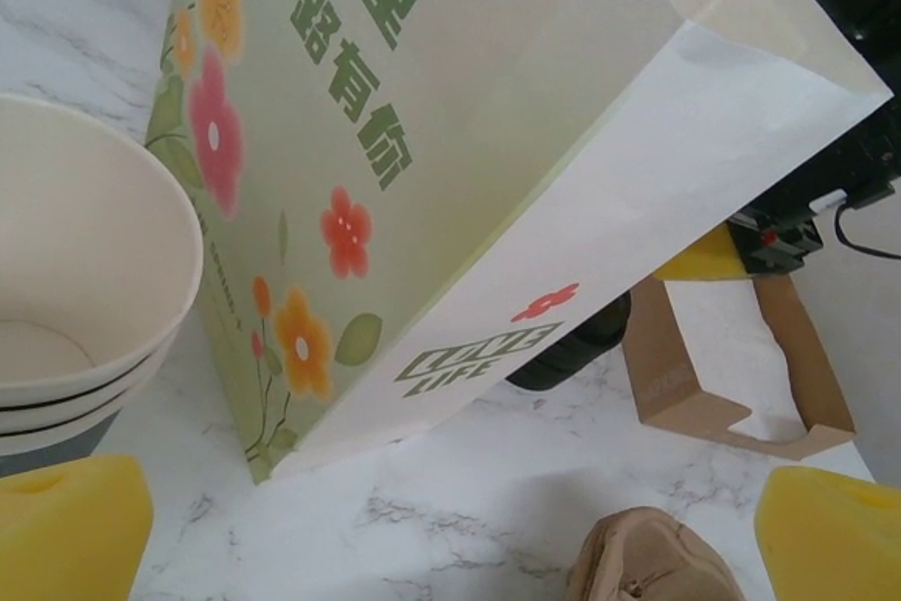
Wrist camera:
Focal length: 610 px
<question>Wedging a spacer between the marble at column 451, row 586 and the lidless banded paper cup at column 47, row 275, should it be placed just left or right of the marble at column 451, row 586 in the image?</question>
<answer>Left.</answer>
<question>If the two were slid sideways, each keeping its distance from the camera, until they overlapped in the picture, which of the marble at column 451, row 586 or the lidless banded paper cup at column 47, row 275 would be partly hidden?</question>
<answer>The marble.</answer>
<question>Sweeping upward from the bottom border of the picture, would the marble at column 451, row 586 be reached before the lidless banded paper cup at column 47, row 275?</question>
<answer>Yes.</answer>
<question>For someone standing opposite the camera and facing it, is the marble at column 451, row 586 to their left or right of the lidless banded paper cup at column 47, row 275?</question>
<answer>Left.</answer>
